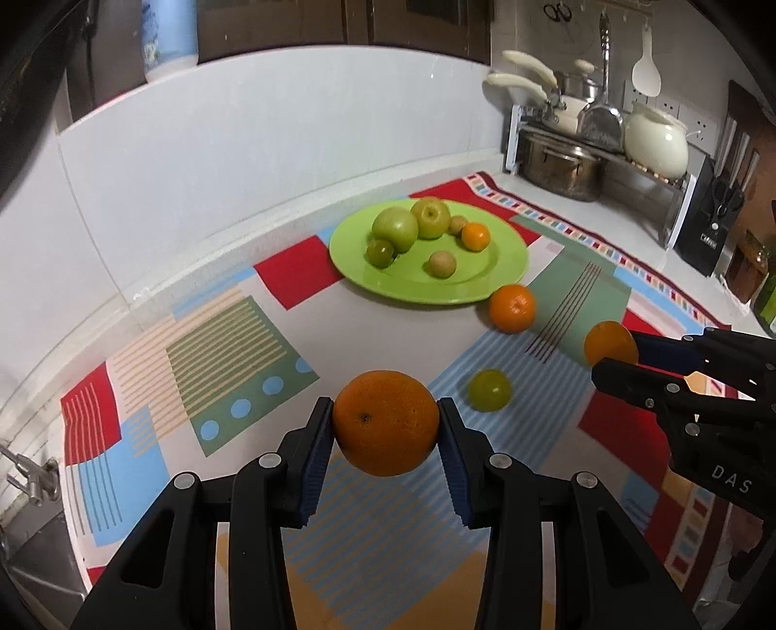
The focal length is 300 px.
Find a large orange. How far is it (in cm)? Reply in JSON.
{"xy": [386, 416], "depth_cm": 9.6}
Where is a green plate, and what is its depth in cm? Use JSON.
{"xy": [480, 272], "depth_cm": 29.2}
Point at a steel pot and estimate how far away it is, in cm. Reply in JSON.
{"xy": [567, 169], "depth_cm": 43.8}
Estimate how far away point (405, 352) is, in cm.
23.1
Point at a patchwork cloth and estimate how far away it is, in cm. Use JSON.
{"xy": [208, 390], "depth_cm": 20.8}
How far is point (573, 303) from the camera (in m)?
0.262
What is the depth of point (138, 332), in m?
0.237
